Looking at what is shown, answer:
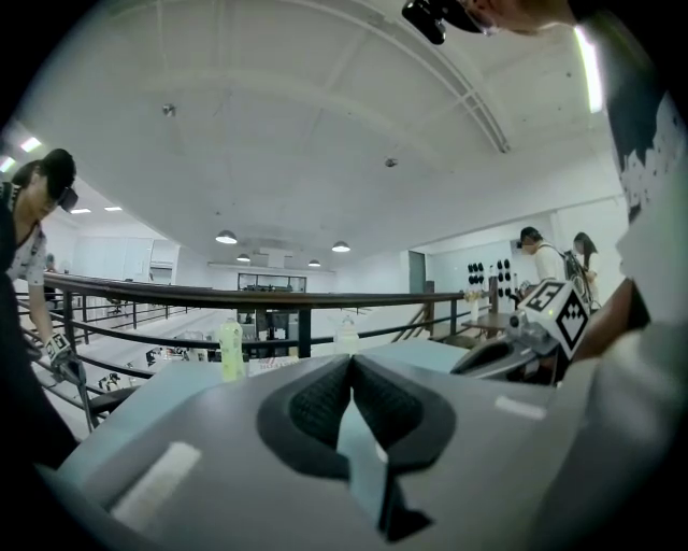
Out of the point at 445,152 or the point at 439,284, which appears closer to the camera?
the point at 445,152

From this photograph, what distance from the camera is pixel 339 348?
1.687 feet

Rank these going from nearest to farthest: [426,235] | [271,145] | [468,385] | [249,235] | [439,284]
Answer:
[468,385]
[271,145]
[426,235]
[439,284]
[249,235]

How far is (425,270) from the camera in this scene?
5.221 meters

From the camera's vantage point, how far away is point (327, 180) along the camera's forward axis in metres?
3.430

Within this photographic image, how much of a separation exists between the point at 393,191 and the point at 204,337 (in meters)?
8.639

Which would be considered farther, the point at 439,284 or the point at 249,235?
the point at 249,235

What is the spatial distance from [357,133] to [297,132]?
1023 mm

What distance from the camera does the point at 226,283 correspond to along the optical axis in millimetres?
5530

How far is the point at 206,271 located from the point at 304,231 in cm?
414.8

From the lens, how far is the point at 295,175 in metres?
3.212

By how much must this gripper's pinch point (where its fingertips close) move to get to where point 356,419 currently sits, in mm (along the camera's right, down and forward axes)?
(11, 266, 180)

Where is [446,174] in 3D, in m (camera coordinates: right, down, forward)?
(2.255, -2.289, 3.025)

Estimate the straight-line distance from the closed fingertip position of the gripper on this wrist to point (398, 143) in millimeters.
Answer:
3453

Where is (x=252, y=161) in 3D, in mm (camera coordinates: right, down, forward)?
(-1942, -2300, 2623)

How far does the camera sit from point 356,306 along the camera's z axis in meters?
0.876

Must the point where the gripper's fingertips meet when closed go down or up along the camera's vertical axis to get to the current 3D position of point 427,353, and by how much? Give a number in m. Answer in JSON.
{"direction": "down", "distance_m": 0.312}

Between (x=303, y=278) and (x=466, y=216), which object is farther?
(x=303, y=278)

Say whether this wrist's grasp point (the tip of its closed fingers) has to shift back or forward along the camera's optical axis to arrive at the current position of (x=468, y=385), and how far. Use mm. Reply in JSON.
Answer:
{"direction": "back", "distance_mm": 63}

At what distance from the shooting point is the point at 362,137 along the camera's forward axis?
231.0 centimetres

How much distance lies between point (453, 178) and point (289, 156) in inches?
137.31

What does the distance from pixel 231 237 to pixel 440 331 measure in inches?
220.20

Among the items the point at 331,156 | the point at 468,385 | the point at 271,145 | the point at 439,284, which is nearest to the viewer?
the point at 468,385

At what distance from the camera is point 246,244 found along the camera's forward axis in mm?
5532

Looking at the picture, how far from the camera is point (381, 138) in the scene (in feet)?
7.606

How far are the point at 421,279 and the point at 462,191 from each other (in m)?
2.980

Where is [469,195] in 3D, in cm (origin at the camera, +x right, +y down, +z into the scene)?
(251.1, -165.2, 270.0)
